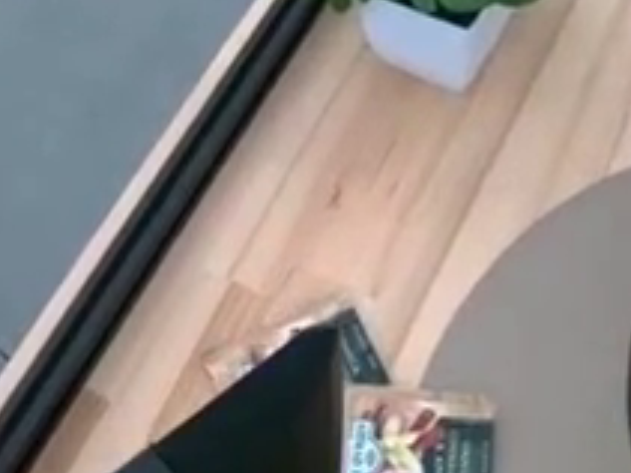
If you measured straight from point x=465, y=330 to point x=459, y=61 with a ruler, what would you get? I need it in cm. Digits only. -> 13.9
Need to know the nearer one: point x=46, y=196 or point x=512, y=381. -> point x=512, y=381
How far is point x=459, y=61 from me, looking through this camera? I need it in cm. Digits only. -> 49.3
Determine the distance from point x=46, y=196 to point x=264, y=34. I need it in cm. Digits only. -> 108.5
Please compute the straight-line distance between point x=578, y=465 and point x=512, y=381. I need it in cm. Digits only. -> 4.8
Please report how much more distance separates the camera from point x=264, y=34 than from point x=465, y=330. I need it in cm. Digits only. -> 8.8
